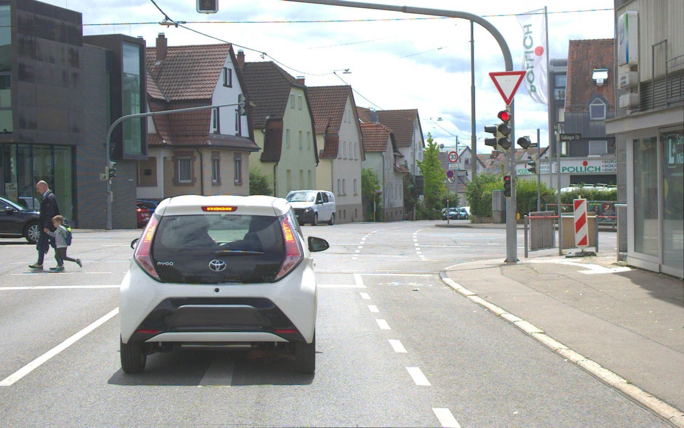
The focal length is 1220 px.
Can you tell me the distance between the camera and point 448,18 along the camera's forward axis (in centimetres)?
2571

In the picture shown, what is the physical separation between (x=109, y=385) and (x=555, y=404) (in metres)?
3.46

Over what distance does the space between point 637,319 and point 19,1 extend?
4204 cm

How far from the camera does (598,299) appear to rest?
664 inches

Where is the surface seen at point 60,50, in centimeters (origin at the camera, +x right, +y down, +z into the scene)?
(-1232, -695, 5383)

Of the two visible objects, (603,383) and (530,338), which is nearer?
(603,383)

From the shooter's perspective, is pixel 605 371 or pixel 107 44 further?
pixel 107 44

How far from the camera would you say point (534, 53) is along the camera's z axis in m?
64.1

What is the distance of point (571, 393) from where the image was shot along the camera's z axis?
9.54 m

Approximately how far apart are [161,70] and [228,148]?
6.54m

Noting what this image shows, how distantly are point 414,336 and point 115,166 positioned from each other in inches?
1920

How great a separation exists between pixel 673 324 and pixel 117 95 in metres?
50.0

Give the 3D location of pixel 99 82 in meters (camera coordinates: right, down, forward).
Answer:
(-11.55, -6.03, 58.56)

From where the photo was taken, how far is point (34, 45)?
170 ft

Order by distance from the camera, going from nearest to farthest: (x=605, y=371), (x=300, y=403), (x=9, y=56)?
(x=300, y=403)
(x=605, y=371)
(x=9, y=56)

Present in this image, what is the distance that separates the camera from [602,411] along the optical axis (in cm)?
878

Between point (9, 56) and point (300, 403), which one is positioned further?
point (9, 56)

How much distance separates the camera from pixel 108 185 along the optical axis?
59380 mm

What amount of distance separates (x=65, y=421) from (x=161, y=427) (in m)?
0.71

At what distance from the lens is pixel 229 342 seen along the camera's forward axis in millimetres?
9471

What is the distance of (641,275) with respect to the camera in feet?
65.7

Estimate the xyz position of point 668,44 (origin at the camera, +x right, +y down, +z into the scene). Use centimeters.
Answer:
(504, -252, 1869)

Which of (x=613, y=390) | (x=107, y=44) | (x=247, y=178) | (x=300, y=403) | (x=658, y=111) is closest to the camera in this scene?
(x=300, y=403)
